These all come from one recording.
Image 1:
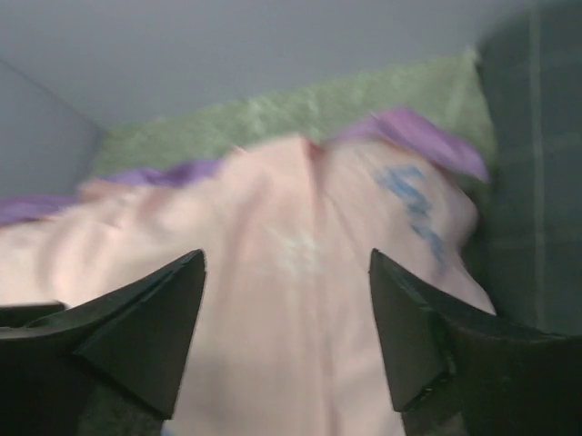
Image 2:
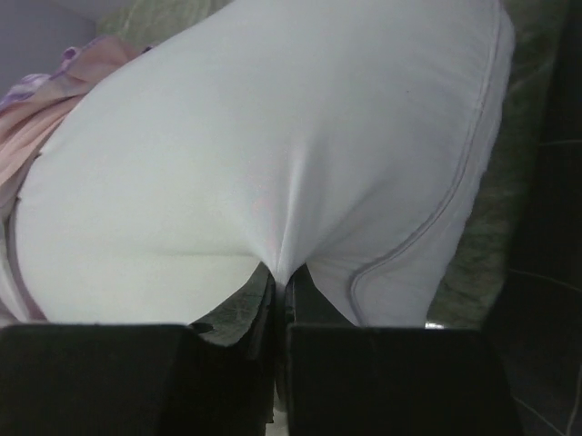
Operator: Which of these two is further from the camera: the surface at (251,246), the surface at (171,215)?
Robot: I'd go with the surface at (171,215).
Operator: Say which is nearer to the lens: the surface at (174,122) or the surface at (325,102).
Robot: The surface at (325,102) is nearer.
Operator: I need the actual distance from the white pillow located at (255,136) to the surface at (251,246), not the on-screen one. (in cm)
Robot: Roughly 5.3 centimeters.
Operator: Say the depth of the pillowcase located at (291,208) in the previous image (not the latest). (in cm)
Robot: About 30.0 centimeters from the camera.
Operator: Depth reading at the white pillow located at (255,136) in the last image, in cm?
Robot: About 16.4 centimeters.
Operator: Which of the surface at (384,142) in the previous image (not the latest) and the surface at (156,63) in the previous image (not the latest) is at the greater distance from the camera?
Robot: It's the surface at (156,63) in the previous image (not the latest).
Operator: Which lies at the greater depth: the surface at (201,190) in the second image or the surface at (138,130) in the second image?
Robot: The surface at (138,130) in the second image, I'd say.
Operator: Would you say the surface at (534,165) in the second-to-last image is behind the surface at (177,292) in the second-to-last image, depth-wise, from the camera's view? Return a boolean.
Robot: True
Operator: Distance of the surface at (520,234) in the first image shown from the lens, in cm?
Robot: Depth: 33.3 centimeters.
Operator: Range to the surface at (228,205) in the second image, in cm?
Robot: Roughly 15.6 centimeters from the viewpoint.
